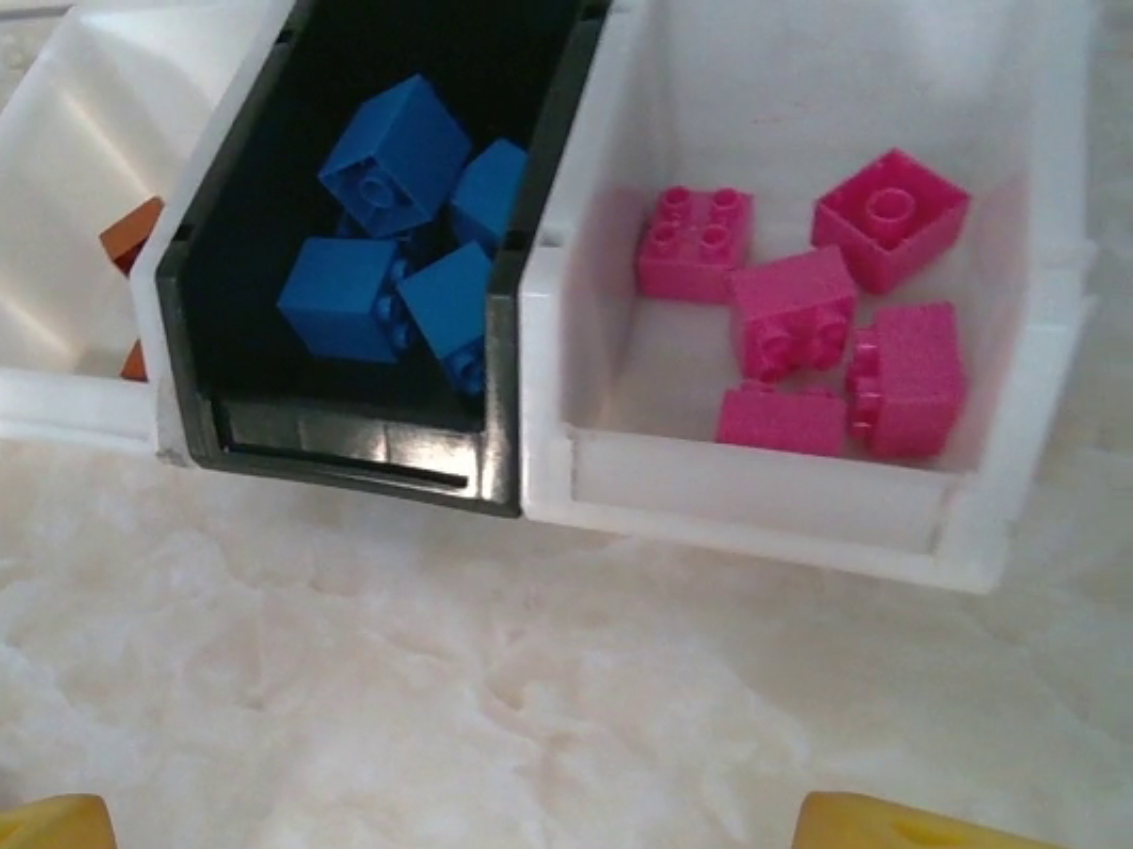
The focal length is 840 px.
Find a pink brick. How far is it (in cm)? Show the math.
Position in the image: (892, 218)
Opposite edges: (851, 179), (932, 261)
Size in the image = √((932 − 851)² + (261 − 179)²) = 115 px
Physical size ≈ 3.6 cm
Depth = focal length × physical size ÷ size in the image = 840 × 3.6 ÷ 115 = 26.3 cm
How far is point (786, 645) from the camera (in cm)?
23.5
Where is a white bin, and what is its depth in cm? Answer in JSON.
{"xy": [760, 97], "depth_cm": 28.6}
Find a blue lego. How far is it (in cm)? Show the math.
Position in the image: (400, 154)
Opposite edges: (346, 207), (448, 116)
Size in the image = √((448 − 346)² + (207 − 116)²) = 137 px
Physical size ≈ 4.8 cm
Depth = focal length × physical size ÷ size in the image = 840 × 4.8 ÷ 137 = 29.4 cm
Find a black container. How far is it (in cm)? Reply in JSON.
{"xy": [267, 410], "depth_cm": 27.0}
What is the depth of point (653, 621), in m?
0.249
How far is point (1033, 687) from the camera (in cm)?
21.2
